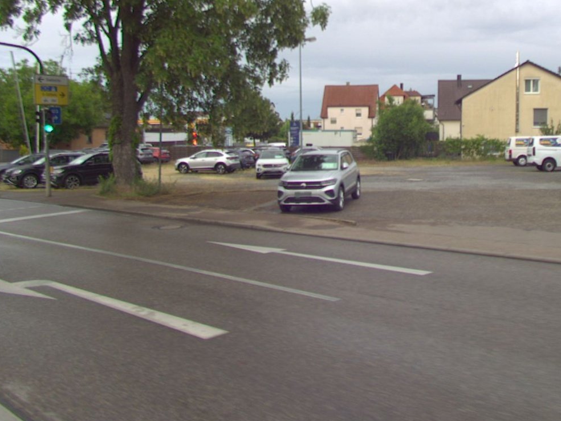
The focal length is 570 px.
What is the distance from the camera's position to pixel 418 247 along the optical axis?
9.24 meters

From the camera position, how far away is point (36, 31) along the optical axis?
75.5ft

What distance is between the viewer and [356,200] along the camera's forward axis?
17762 mm

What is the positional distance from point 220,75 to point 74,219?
649 cm

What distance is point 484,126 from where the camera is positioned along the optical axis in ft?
155

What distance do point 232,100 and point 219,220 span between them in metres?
7.01

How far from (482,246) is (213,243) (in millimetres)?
4740

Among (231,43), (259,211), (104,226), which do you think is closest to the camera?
(104,226)

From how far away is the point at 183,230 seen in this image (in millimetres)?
13212

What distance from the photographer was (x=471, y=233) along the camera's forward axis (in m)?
10.6

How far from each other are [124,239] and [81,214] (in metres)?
6.02

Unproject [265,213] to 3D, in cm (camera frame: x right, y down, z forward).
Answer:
(-35, 6, 1528)

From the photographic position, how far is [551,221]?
1192 cm

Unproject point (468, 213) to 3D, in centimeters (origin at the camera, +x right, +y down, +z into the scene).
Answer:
(473, 8, 1385)

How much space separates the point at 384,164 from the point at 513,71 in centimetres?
1375

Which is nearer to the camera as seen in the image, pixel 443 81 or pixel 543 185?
pixel 543 185

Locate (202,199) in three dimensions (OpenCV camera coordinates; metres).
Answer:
(-2.61, -0.40, 20.02)

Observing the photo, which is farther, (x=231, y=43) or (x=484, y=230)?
(x=231, y=43)

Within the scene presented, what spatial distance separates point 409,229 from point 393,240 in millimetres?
1702

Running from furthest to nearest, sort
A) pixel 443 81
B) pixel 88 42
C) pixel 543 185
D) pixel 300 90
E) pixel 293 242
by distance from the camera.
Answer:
pixel 443 81, pixel 300 90, pixel 543 185, pixel 88 42, pixel 293 242

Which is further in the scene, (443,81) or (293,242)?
(443,81)

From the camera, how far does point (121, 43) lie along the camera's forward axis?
20020 millimetres

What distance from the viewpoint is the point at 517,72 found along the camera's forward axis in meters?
45.9
